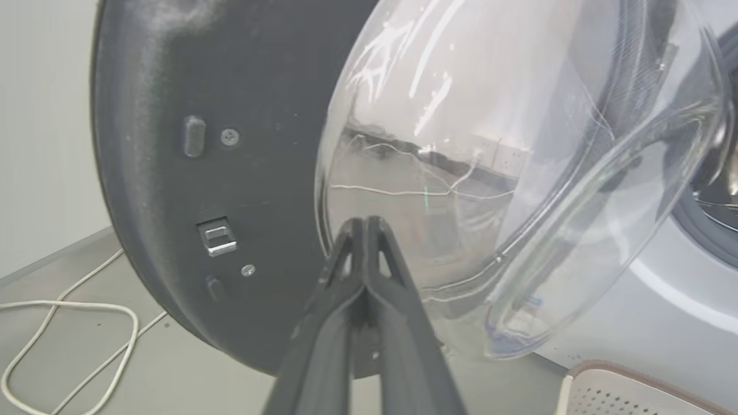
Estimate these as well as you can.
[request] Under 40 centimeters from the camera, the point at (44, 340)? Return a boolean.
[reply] false
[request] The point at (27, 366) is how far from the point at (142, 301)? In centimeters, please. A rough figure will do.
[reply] about 20 centimeters
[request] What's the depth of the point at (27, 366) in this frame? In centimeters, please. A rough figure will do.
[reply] about 64 centimeters
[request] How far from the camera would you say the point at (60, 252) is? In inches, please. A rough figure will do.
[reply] about 31 inches
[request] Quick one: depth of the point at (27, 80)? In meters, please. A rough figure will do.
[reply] about 0.60 meters
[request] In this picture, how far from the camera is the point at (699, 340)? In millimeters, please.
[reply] about 485 millimeters
